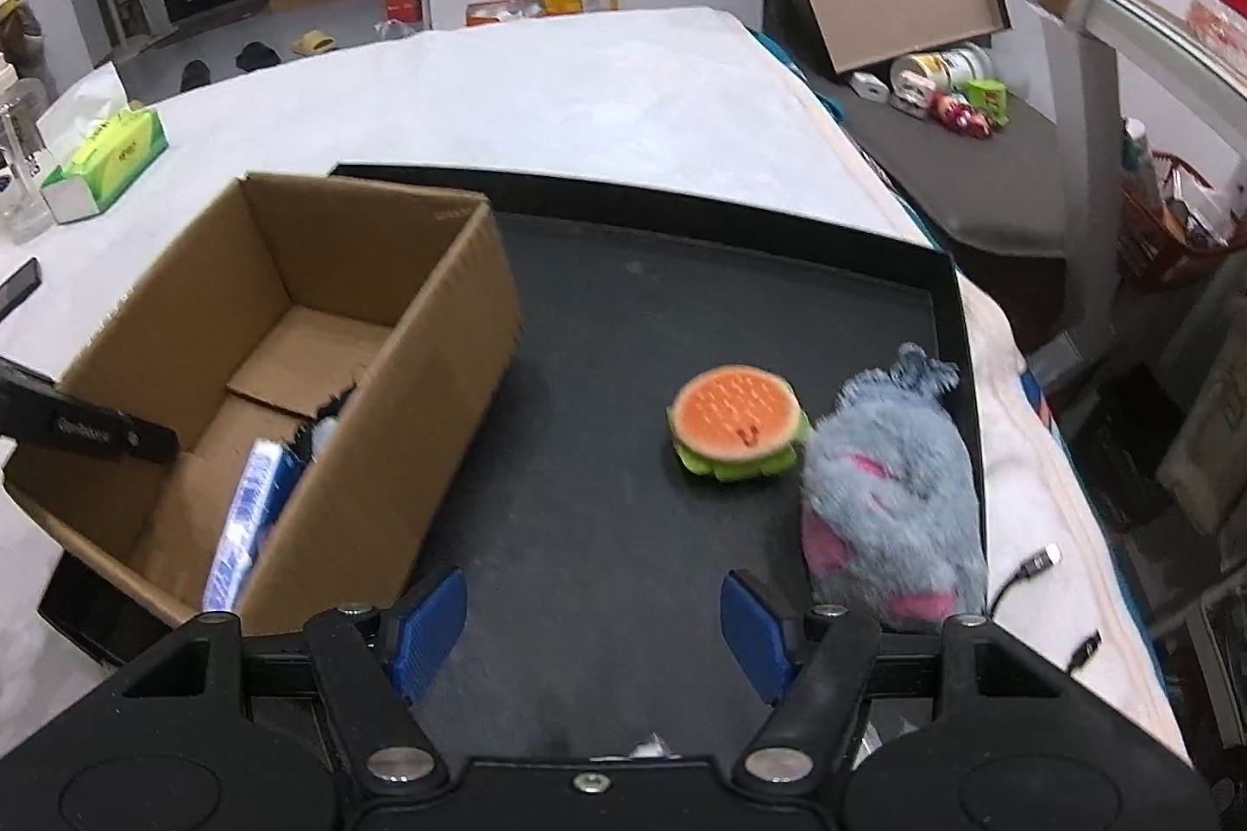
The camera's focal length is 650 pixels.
- If the wrist camera rolled 180 degrees about its lens axis, on which side of the plush burger at pixel (737, 424) would the USB plug at pixel (1036, 563) appear, left or right? Return JSON.
- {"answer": "left"}
- Suppose the plush burger at pixel (737, 424) leans over sideways onto the USB plug at pixel (1036, 563). Which side of the plush burger at pixel (737, 424) should be propped, right or left, camera's view? Return JSON.
- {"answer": "right"}
